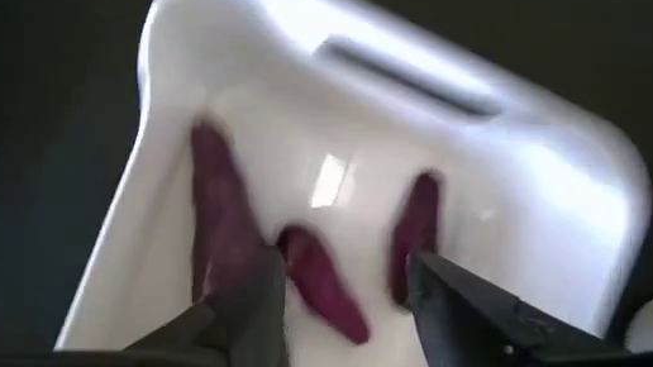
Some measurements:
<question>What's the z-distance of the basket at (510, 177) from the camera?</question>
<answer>Approx. 18.9 centimetres</answer>
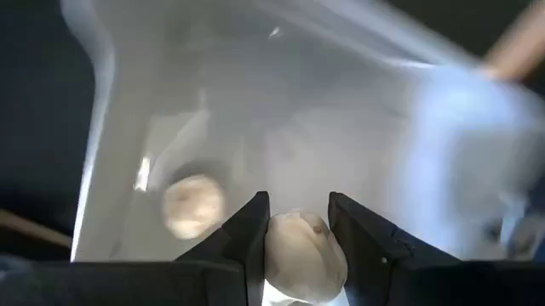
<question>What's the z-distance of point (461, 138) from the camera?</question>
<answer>Approx. 19.5 centimetres</answer>
